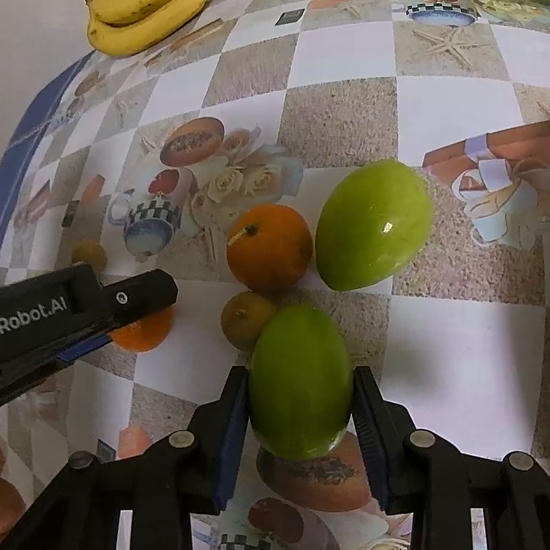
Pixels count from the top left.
- farther target (the green mango seen at (299,372), the tangerine seen at (269,252)): the tangerine
- grip width for the green mango seen at (299,372): 3.5 centimeters
